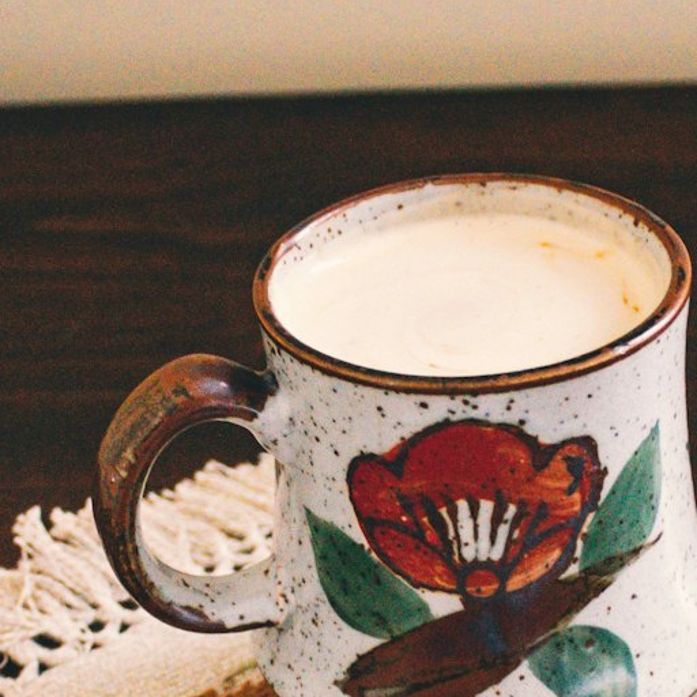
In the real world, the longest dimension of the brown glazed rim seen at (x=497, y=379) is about 3.1 inches.
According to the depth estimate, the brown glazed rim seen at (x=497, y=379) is 18.2 inches from the camera.
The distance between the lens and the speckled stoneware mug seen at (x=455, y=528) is 18.8 inches.
